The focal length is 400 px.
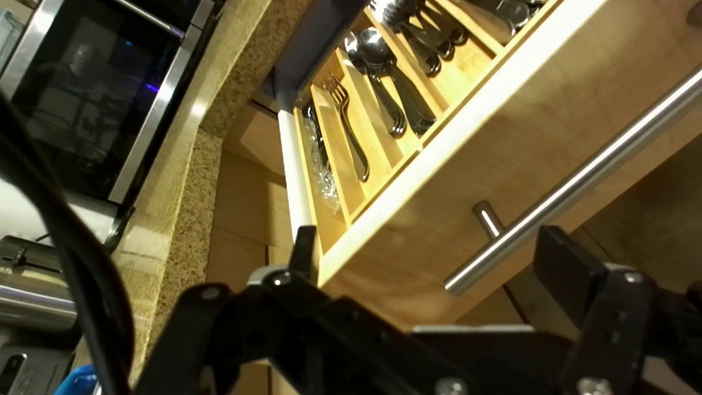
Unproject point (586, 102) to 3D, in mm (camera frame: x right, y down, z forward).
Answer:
(112, -46, 193)

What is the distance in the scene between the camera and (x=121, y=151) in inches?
32.81

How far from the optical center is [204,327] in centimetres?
9.4

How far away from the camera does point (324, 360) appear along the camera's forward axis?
9.8 cm

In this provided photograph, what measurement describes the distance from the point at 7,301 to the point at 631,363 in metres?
0.939

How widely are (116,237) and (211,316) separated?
0.873 m

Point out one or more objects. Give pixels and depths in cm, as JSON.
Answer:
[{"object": "metal bar handle", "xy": [554, 202], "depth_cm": 19.1}]

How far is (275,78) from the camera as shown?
2.045 feet

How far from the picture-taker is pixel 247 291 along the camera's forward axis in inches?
4.66

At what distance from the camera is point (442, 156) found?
0.664 ft

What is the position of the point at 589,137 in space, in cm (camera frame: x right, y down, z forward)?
(12.2, -3.1, 20.8)

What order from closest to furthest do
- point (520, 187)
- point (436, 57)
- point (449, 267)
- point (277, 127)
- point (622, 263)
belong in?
point (520, 187), point (449, 267), point (436, 57), point (277, 127), point (622, 263)

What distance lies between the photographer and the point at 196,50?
883 millimetres

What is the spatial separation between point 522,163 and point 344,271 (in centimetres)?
11.5

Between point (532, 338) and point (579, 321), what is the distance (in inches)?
1.94

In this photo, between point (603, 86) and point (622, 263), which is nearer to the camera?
point (603, 86)

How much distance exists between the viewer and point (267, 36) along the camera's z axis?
0.486 meters

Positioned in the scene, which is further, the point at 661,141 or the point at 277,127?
the point at 277,127
